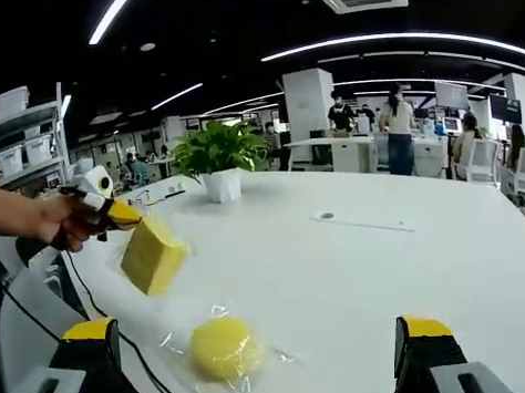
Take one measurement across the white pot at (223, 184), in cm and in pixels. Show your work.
Physical size ≈ 13.6 cm
Edges: (207, 190), (240, 183)
Size in the image = √((240 - 207)² + (190 - 183)²) = 34 px
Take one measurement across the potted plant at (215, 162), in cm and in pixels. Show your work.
Physical size ≈ 29.4 cm
Edges: (198, 182), (248, 126)
Size in the image = √((248 - 198)² + (182 - 126)²) = 75 px
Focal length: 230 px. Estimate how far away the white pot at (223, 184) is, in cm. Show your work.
Distance = focal length · physical size / size in the image = 230 · 13.6 / 34 = 92.0 cm
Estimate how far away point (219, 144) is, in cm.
82.4
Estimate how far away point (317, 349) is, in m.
0.25
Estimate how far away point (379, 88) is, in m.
5.16
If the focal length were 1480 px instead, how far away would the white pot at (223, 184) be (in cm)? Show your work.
Distance = focal length · physical size / size in the image = 1480 · 13.6 / 34 = 592.0 cm
